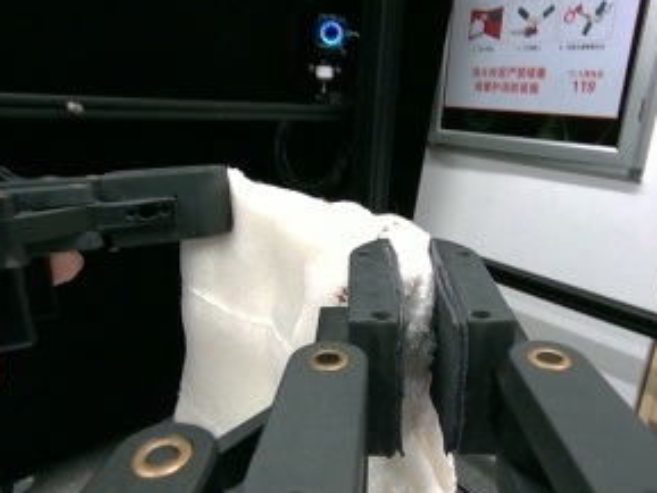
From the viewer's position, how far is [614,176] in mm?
1125

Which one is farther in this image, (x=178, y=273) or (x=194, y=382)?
(x=178, y=273)

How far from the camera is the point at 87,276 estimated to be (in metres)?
1.271

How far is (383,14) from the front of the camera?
1.207m

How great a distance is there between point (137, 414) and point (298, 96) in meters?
1.029

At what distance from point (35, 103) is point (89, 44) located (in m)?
0.179

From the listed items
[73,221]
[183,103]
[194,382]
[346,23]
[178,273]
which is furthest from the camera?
[178,273]

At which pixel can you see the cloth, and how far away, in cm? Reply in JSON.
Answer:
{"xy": [260, 307], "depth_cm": 18.4}

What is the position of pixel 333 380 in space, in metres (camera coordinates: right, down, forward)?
(0.001, 0.017, 0.064)

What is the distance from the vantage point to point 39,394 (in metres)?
1.290

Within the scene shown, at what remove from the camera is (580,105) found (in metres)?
1.152

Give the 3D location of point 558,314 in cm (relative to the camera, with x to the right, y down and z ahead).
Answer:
(62.7, 18.6, 130.0)

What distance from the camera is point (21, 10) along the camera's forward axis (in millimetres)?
923

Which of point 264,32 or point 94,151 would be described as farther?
point 264,32

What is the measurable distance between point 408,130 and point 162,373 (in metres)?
1.028

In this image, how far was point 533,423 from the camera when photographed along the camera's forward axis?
0.195ft

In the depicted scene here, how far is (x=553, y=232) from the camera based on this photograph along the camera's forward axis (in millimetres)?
1266

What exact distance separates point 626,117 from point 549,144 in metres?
0.191
